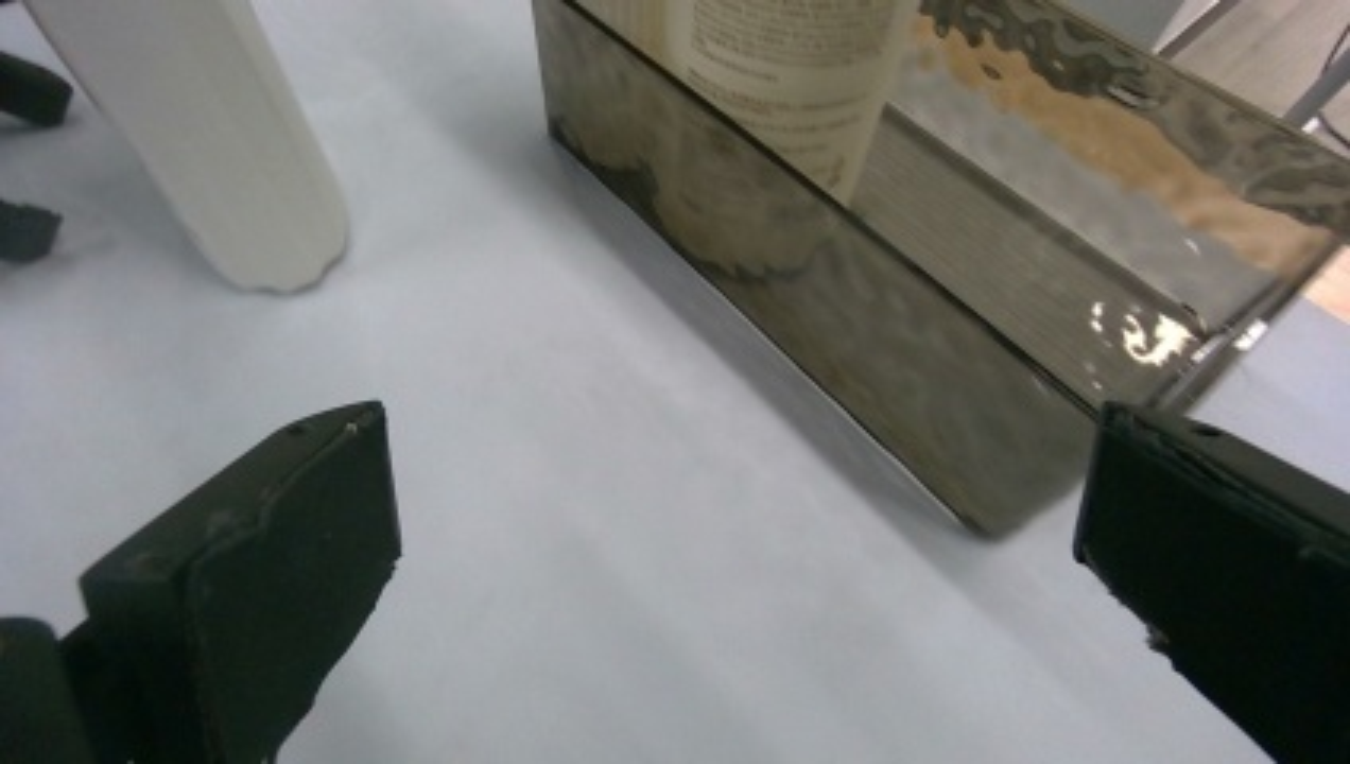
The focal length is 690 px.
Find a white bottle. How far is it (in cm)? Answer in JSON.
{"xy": [170, 58], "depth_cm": 18.8}
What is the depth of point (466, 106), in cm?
32.5
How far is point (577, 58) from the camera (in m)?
0.257
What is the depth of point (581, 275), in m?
0.274
